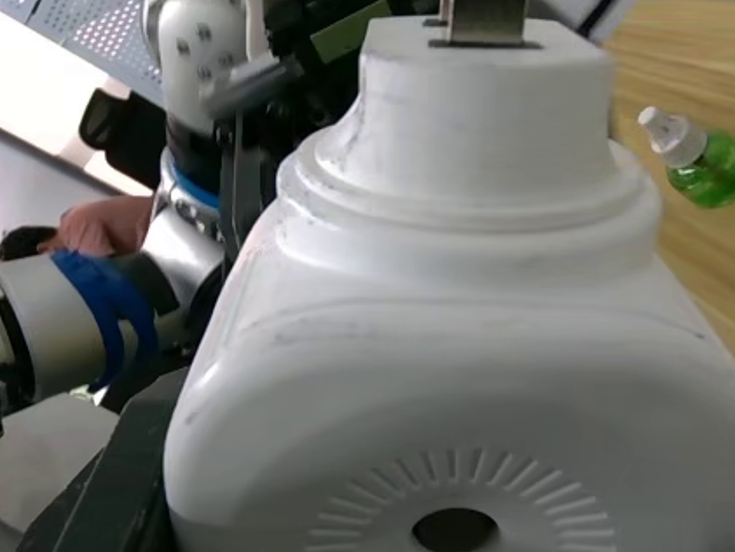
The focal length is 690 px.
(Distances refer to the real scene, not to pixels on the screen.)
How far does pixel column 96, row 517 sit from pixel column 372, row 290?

33 mm

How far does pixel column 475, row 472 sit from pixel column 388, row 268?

20 mm

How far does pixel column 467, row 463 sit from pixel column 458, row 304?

15 mm

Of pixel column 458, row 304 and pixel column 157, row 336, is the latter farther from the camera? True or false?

true

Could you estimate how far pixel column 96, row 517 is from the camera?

62 mm

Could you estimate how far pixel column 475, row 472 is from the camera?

61 mm

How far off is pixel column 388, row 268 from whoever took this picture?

60 mm

